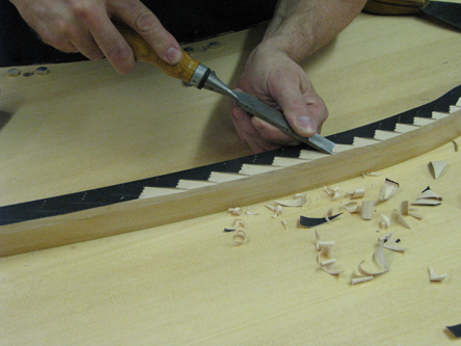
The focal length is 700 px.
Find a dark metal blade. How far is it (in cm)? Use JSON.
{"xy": [279, 121], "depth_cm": 68.8}
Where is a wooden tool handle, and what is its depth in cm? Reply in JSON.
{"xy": [155, 59], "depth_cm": 67.4}
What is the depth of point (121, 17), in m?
0.658
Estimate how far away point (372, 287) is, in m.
0.599
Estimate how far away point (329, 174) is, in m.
0.690
